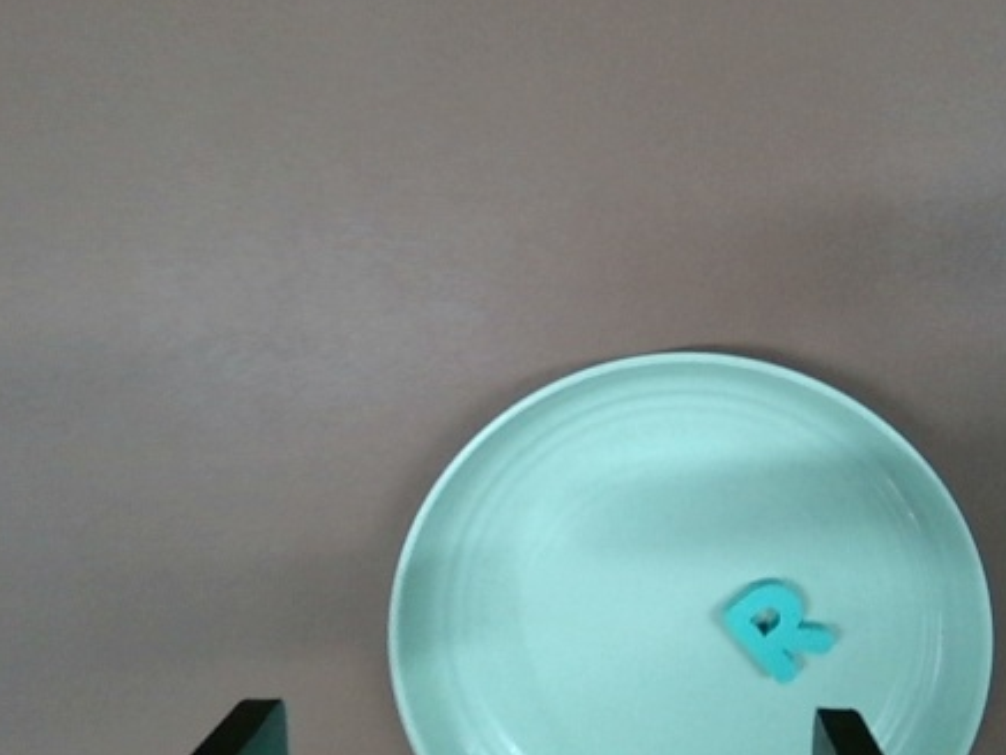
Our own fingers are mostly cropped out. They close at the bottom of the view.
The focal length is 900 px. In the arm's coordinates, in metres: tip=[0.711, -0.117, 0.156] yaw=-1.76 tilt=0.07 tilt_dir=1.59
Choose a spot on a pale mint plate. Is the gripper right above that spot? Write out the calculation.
Pale mint plate: pixel (689, 553)
Going straight down, the gripper lands at: (608, 547)
Offset right in the image ≈ 0.029 m
Offset up in the image ≈ -0.002 m
Image right, in the arm's axes = (cos(yaw), sin(yaw)) = (cos(-1.76), sin(-1.76)) = (-0.188, -0.982)
Image up, in the arm's axes = (-sin(yaw), cos(yaw)) = (0.982, -0.188)
Move = offset right * image right + offset up * image up = 0.029 * (-0.188, -0.982) + (-0.002) * (0.982, -0.188) = (-0.007, -0.028) m
Target = tip + move = (0.711, -0.117) + (-0.007, -0.028) = (0.704, -0.145) m
Length of the move = sqrt((-0.007)^2 + (-0.028)^2) = 0.029 m
Lined up (within 0.02 m)? 0.029 >= 0.02, so no
